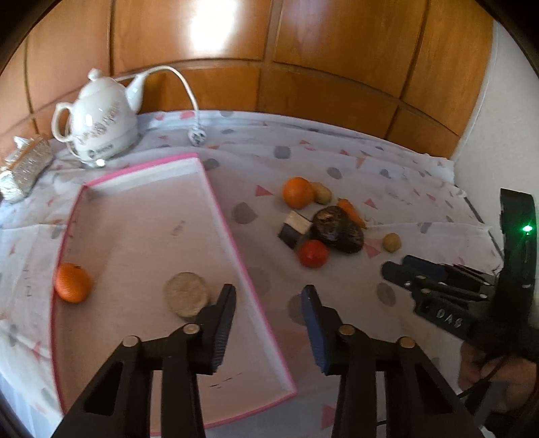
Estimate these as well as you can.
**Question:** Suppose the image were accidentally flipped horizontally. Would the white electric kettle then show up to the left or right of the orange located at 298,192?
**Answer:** right

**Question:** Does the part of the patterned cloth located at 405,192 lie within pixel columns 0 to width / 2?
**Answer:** no

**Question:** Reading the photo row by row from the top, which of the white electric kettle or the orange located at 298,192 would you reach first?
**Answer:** the white electric kettle

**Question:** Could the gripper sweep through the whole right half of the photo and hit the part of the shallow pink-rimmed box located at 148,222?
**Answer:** no

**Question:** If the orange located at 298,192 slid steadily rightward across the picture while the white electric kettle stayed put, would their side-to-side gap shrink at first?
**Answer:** no

